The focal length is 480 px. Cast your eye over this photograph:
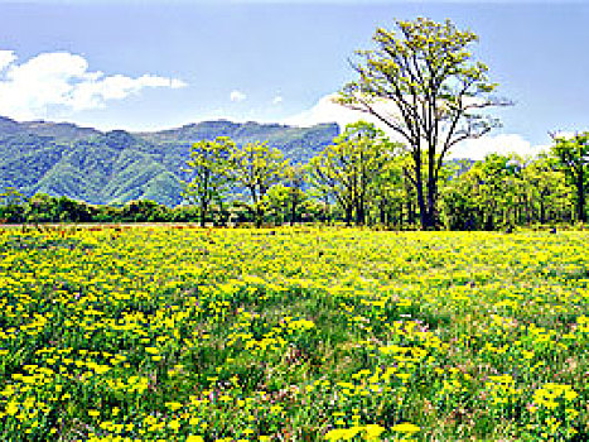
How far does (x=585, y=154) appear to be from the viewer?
49909 millimetres

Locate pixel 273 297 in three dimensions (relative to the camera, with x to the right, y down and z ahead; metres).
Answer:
(-0.26, 1.31, 8.65)

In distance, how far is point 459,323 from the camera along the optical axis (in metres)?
6.57

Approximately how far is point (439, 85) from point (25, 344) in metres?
32.3

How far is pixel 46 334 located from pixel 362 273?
6.63 metres

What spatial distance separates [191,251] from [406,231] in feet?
56.5

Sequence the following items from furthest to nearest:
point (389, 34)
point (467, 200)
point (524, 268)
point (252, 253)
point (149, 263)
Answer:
point (467, 200) → point (389, 34) → point (252, 253) → point (149, 263) → point (524, 268)

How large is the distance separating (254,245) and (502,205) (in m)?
65.2

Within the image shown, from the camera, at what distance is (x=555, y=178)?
222 ft

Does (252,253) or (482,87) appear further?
(482,87)

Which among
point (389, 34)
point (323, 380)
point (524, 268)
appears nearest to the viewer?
point (323, 380)

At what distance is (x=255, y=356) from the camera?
568 centimetres

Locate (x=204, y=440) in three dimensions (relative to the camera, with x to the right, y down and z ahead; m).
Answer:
(-0.63, 1.70, 4.02)

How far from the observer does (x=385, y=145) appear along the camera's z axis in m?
63.1

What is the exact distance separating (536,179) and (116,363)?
77.8 meters

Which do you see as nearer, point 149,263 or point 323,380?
point 323,380

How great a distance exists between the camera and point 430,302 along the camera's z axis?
25.4ft

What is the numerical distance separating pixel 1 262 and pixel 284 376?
10.6 meters

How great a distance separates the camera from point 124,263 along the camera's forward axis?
13.4m

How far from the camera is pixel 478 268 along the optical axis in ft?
38.3

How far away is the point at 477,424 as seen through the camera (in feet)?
12.3

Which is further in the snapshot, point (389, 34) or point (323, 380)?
point (389, 34)

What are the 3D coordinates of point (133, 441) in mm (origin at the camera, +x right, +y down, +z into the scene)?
(-1109, 1622, 3959)
